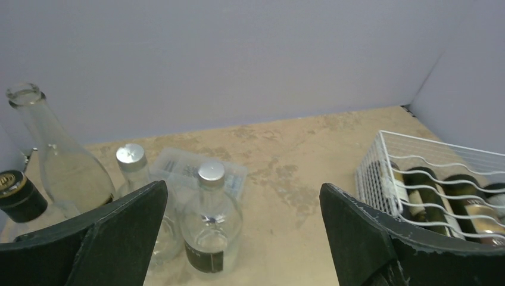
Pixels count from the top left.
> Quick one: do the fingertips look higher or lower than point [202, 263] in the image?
higher
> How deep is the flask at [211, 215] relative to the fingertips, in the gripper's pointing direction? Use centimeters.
7.8 cm
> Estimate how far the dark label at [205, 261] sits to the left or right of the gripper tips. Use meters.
left 0.068 m
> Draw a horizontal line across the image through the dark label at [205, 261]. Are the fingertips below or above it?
above
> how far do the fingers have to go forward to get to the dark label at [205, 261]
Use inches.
1.8 in
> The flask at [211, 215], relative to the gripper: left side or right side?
left
